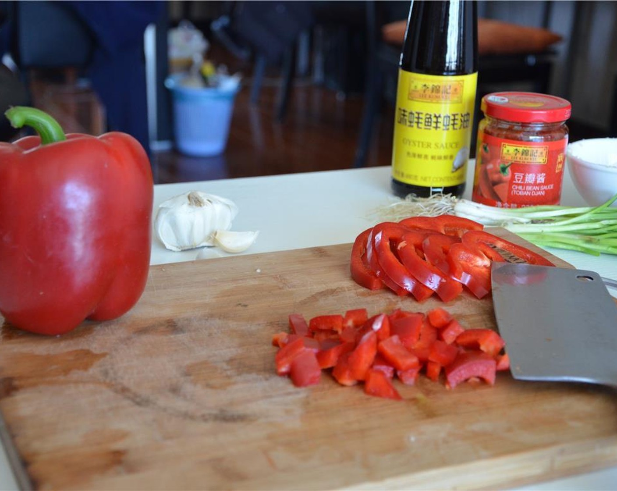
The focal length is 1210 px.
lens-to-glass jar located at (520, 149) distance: 88.3 centimeters.
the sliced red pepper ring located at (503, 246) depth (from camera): 81.8 centimeters.
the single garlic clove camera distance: 85.3 centimeters.
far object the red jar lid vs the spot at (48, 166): The red jar lid.
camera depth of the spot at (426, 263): 77.3 centimeters.
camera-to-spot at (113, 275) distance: 72.4 centimeters.
